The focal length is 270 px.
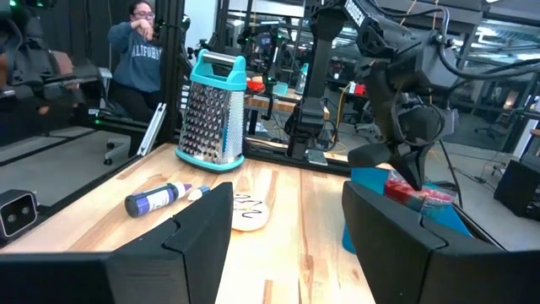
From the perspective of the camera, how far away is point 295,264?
387 millimetres

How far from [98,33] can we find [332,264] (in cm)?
329.0

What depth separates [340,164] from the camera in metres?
0.765

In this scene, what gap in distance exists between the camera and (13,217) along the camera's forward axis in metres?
0.331

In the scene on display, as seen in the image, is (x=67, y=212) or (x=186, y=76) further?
(x=186, y=76)

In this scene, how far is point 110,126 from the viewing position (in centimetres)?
77.3

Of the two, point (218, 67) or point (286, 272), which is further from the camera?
point (218, 67)

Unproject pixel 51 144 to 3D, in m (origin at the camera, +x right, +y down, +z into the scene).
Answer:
(-2.070, -0.050, 2.596)

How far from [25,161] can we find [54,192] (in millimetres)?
607

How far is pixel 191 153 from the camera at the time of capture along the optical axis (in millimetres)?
625

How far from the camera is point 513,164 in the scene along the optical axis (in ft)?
9.645

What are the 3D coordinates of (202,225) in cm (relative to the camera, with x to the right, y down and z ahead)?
(-1.7, 1.9, 7.0)

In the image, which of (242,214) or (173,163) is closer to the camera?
(242,214)

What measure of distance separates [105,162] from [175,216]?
2.773 meters

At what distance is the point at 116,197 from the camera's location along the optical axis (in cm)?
46.6

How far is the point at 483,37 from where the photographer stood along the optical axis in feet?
14.499

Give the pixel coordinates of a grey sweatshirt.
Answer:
(138, 58)

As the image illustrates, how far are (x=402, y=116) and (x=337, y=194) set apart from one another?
0.264 m
